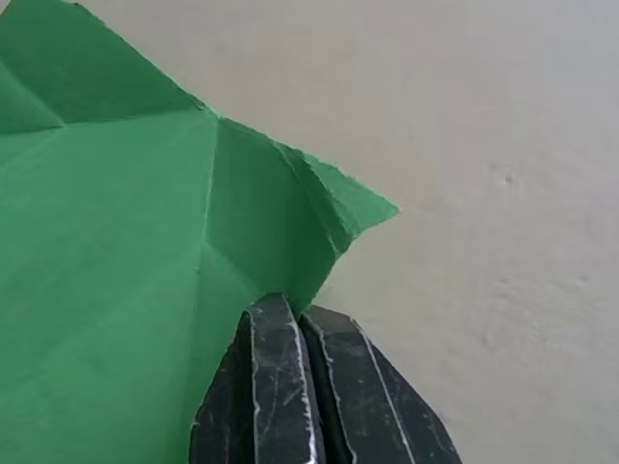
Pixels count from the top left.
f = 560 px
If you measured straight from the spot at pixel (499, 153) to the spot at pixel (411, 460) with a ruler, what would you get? 8.3 cm
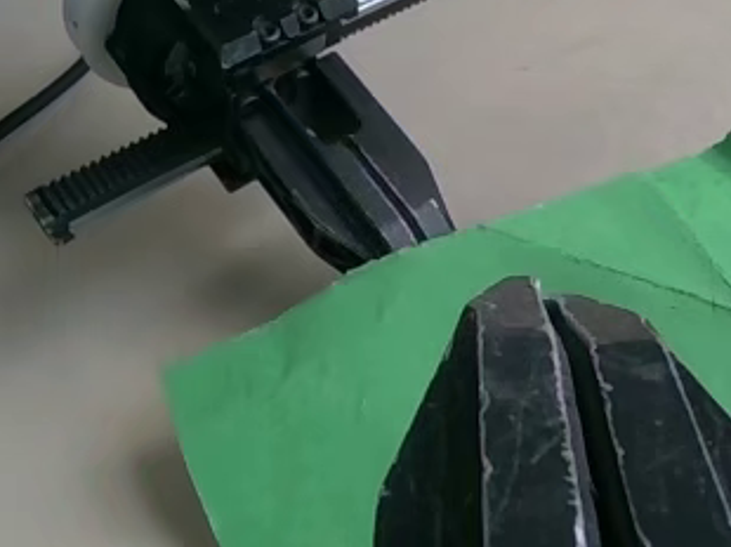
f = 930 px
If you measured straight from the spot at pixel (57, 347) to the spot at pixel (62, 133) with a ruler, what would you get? 10.6 cm
